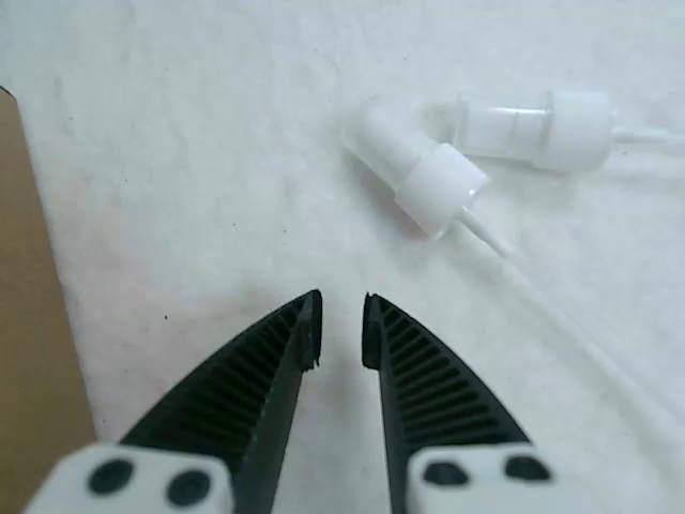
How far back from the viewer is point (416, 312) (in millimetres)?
147

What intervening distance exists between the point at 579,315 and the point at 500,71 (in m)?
0.084

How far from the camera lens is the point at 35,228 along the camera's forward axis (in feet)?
0.511

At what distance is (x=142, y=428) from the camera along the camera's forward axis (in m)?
0.088

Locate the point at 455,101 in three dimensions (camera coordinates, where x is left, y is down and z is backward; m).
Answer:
(-0.034, -0.052, -0.161)

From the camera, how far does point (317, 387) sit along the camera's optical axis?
14.5 cm

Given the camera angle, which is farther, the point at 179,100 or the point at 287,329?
the point at 179,100

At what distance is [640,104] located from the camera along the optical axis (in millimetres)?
156

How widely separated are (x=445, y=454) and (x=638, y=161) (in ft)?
0.399

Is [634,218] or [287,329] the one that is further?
[634,218]

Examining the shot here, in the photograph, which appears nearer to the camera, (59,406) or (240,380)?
(240,380)

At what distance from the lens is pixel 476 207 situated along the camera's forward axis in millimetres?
152

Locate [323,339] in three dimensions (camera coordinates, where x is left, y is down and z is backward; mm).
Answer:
(9, 25, -148)

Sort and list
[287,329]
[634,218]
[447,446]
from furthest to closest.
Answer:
[634,218] > [287,329] > [447,446]

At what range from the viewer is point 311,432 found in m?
0.142

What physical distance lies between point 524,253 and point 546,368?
0.114 ft

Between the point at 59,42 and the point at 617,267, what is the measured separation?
0.210m

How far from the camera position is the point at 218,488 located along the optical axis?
7.0cm

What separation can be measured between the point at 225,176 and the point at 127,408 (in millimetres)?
79

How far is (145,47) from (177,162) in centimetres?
4.8

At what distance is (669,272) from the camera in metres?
0.143

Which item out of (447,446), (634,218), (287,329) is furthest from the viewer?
(634,218)

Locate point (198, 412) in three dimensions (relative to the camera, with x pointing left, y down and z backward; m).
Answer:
(0.029, 0.029, -0.091)
